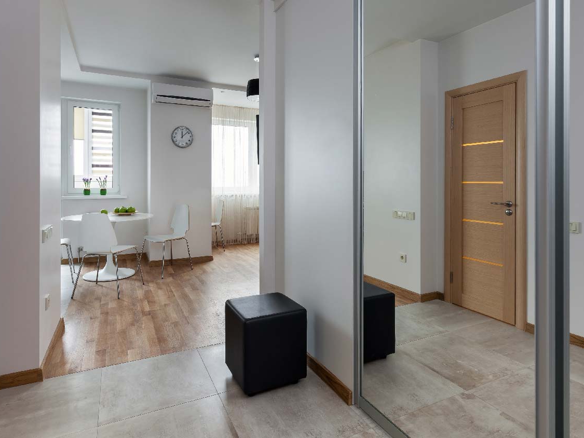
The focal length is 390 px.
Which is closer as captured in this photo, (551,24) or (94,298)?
(551,24)

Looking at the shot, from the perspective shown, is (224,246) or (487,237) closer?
(487,237)

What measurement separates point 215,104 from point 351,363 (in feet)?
20.0

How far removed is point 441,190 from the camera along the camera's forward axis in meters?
1.55

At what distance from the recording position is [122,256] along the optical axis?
593 centimetres

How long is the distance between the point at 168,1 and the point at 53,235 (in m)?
2.15

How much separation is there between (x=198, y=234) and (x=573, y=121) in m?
5.30

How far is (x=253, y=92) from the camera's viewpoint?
14.9 ft

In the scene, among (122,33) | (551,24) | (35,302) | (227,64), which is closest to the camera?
(551,24)

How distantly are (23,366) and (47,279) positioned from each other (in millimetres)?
545

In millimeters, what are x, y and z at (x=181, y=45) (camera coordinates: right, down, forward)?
(-1241, -1938, 4287)

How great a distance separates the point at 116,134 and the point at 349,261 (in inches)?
208

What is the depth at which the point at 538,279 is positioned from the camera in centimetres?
117

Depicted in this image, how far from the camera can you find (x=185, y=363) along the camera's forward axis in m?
2.53

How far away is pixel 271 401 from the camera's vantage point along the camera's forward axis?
6.84 feet

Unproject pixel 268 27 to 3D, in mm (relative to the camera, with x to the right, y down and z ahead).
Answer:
(-177, -1400, 2811)

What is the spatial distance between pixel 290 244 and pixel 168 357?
3.72 feet

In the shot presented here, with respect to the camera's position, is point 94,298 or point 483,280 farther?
point 94,298

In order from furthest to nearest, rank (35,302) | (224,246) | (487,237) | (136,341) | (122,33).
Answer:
(224,246), (122,33), (136,341), (35,302), (487,237)

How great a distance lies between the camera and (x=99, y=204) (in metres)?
5.89

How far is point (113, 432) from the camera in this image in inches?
71.4

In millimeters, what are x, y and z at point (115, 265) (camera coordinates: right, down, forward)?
(-2188, 575, 4721)

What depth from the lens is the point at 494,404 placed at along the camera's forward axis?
1324mm
